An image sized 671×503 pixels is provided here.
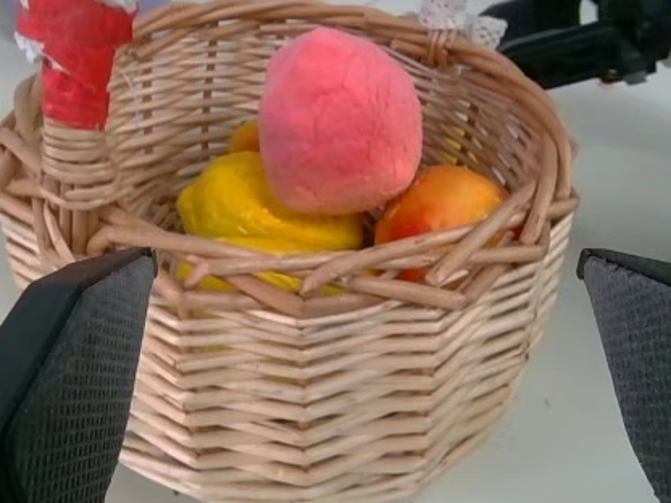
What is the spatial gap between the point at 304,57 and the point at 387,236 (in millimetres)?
69

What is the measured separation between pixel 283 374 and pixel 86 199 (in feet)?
0.21

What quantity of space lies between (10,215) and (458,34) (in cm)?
19.2

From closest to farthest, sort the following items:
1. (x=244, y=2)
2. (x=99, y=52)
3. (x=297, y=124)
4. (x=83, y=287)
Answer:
1. (x=83, y=287)
2. (x=99, y=52)
3. (x=297, y=124)
4. (x=244, y=2)

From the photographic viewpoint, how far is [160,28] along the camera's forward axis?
10.45 inches

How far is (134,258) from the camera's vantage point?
9.5 centimetres

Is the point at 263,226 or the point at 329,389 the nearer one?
the point at 329,389

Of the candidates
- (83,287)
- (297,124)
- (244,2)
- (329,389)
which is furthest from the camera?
(244,2)

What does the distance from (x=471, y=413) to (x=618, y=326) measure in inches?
4.69

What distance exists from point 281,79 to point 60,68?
0.09 meters

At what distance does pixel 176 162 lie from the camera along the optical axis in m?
0.30

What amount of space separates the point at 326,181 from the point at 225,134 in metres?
0.11

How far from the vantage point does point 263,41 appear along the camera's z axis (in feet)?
0.96

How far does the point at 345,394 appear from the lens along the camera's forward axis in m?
0.18

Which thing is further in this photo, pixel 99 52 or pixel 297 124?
pixel 297 124

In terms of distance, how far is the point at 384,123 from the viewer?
0.709ft

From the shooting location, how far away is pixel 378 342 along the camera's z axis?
167 millimetres

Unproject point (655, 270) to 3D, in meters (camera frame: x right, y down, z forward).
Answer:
(0.043, 0.002, 0.086)

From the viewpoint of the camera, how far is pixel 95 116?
14.3cm

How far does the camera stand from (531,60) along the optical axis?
30.2 centimetres

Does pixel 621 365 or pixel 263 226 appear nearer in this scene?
pixel 621 365

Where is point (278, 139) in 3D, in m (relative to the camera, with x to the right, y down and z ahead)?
(-0.020, -0.038, 0.215)

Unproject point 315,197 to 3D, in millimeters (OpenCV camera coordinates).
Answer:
(-7, -19, 228)
